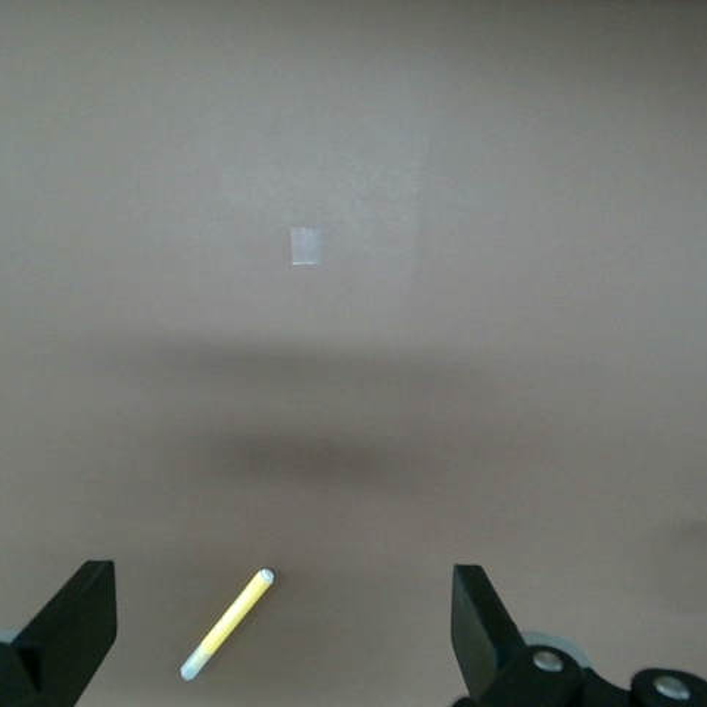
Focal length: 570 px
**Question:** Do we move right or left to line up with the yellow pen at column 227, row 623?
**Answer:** Left.

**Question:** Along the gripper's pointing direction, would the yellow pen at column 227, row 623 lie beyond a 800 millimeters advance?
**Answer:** No.

